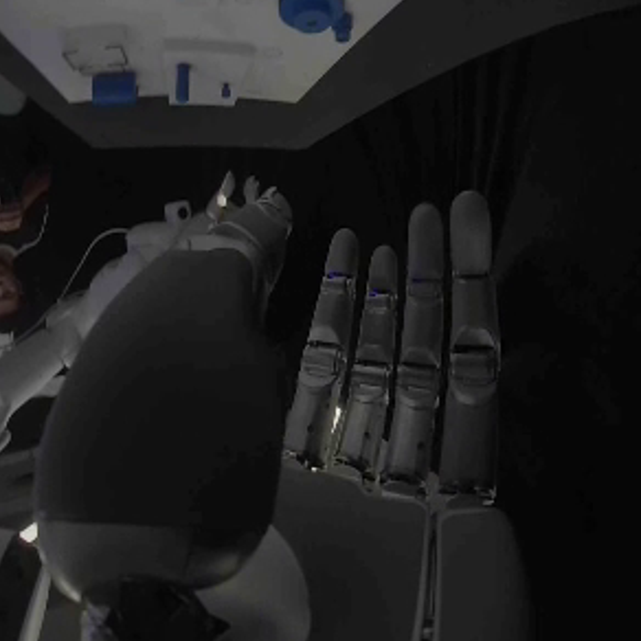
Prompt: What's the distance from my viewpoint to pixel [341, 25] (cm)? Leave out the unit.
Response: 23.5

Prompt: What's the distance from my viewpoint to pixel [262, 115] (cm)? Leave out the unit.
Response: 50.4

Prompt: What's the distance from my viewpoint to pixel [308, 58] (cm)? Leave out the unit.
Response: 31.7

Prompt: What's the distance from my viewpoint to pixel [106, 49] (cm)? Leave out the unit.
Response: 18.9

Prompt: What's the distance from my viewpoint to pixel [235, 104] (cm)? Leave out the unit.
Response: 44.6

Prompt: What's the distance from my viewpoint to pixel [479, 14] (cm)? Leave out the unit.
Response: 20.3

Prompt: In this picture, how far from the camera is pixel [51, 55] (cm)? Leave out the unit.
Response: 18.3

